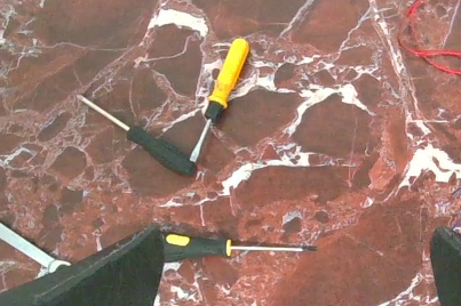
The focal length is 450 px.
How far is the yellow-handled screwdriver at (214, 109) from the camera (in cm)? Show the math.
Actual span ~ 13.1 cm
Edge pixels: (193, 163), (242, 38)
Apparent span = sqrt((242 - 193)**2 + (163 - 38)**2) = 134 px
Depth = focal length * actual span / apparent span = 450 * 13.1 / 134 = 44.0 cm
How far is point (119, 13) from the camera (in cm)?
46.6
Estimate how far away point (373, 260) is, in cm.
38.5
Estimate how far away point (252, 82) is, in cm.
43.6
